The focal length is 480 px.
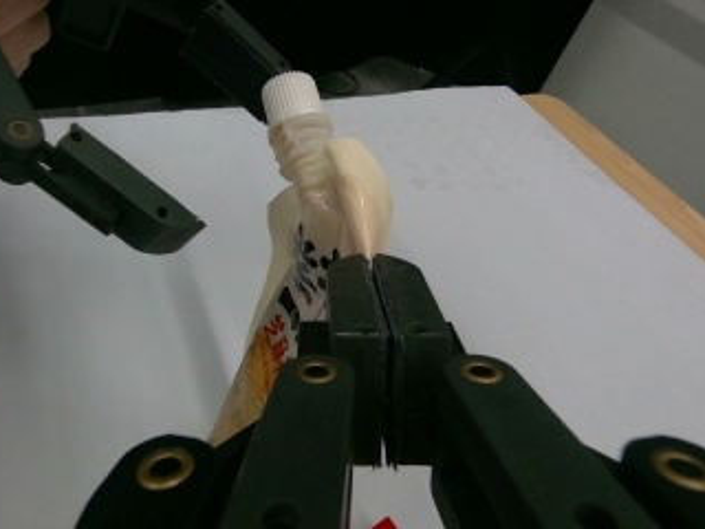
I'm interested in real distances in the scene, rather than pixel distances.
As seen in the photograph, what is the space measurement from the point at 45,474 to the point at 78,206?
13.4 cm

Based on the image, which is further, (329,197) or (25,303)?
(25,303)

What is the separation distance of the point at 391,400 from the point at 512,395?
0.84 inches

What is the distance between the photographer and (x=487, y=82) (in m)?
1.515

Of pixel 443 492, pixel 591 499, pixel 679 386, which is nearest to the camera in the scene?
pixel 591 499

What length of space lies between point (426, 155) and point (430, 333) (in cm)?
33.7

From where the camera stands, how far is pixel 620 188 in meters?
0.418

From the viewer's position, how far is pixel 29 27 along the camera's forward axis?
176 mm

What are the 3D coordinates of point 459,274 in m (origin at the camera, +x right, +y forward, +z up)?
(0.069, 0.314, -0.006)

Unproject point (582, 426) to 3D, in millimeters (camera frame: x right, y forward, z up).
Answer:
(121, 258, -86)

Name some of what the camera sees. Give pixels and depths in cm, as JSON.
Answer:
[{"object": "pouch", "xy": [324, 199], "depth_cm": 11.2}]

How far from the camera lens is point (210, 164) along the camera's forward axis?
0.339 meters

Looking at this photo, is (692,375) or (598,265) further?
(598,265)

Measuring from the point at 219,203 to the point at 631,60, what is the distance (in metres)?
1.404

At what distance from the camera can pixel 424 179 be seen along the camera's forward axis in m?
0.375

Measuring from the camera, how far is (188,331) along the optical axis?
0.248 metres

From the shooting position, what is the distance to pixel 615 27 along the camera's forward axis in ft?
4.351

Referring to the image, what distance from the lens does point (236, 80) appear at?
17.1 centimetres
